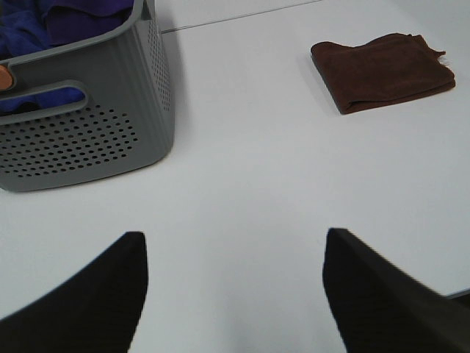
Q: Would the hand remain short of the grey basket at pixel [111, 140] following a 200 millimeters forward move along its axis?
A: yes
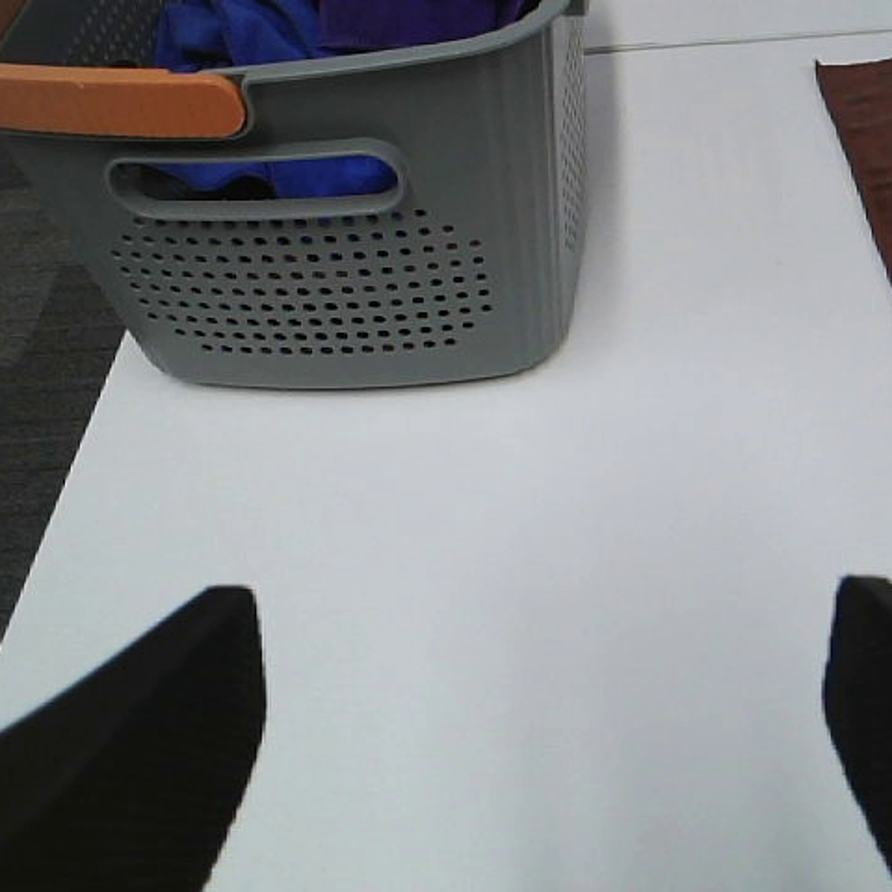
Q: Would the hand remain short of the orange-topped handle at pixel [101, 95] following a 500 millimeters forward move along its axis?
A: no
